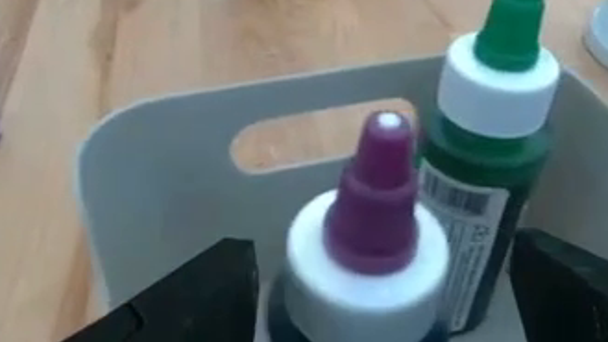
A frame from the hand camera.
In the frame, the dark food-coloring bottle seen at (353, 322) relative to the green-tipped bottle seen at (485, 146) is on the left.
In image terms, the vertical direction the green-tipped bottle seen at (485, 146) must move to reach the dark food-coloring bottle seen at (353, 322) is down.
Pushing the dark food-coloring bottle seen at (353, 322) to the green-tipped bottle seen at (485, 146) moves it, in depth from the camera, farther
